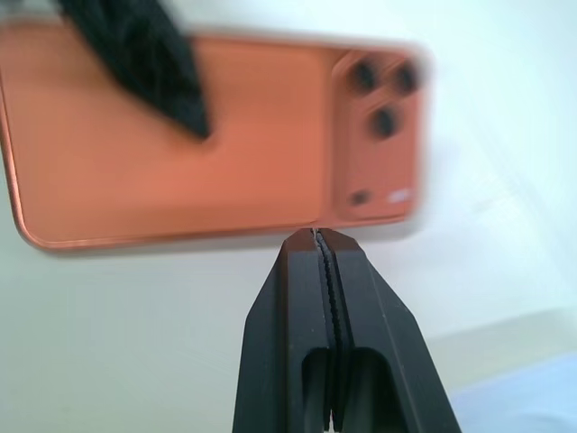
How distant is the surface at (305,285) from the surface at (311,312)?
0.006 m.
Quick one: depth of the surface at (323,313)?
0.063 m.
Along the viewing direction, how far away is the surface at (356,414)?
0.062 m.
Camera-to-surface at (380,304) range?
0.066 m.
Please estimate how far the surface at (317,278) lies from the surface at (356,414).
0.025 m.
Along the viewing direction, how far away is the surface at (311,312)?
0.063 m.
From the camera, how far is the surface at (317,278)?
0.070 m.
